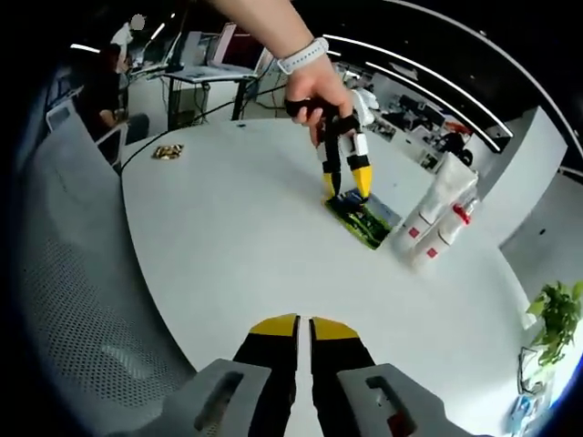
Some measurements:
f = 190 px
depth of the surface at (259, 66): 474 millimeters.
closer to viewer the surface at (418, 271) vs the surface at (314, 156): The surface at (418, 271).
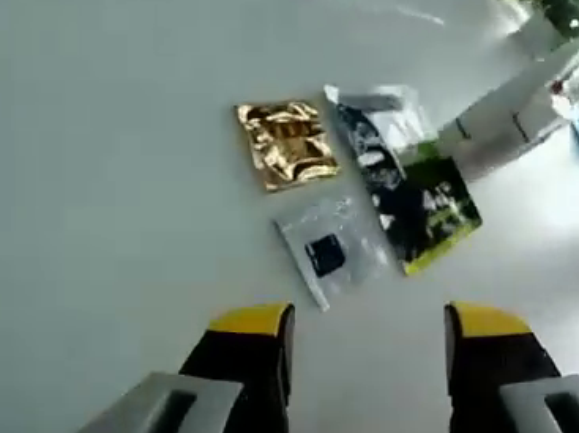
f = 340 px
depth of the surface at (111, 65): 174 millimeters.
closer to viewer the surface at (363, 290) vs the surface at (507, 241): The surface at (363, 290).
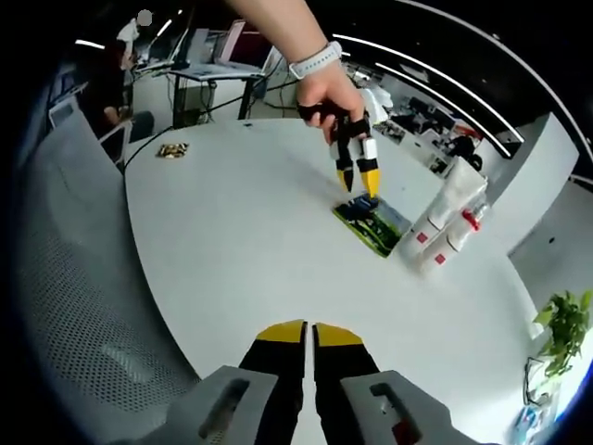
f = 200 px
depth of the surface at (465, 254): 412 millimeters.
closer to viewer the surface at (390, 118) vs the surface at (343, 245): The surface at (343, 245).
